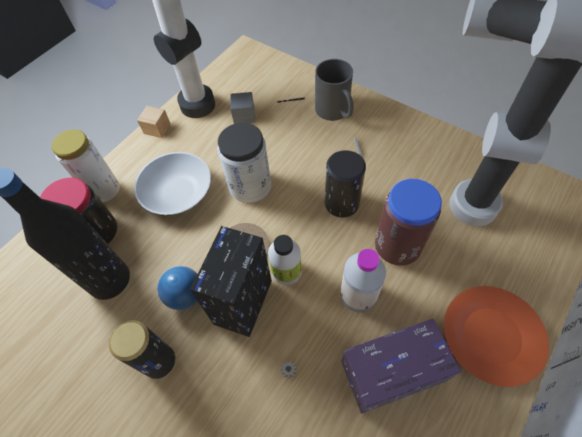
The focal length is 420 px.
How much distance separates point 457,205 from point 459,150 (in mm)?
159

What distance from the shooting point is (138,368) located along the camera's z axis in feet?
1.928

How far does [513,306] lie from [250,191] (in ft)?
1.583

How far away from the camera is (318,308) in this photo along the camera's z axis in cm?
70.3

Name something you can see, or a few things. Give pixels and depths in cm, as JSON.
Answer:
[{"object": "jar", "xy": [407, 221], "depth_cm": 61.2}, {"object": "can", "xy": [344, 183], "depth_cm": 69.2}, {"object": "bottle", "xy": [285, 260], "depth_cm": 65.7}, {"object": "mug", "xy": [333, 94], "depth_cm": 85.0}]

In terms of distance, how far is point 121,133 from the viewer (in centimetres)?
196.2

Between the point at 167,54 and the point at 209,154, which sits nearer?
the point at 167,54

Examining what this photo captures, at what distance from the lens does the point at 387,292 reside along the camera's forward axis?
2.336ft

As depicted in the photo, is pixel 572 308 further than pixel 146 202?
Yes

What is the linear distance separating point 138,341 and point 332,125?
1.908 feet

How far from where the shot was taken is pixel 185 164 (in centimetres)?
84.8

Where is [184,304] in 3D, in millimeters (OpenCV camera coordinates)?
(-168, 135, 669)

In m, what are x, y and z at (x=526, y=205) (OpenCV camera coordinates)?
(0.438, -0.025, 0.787)

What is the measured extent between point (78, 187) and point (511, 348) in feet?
2.417

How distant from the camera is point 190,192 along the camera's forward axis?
32.65 inches

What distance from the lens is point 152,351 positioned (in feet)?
1.881

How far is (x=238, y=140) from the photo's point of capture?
28.08 inches
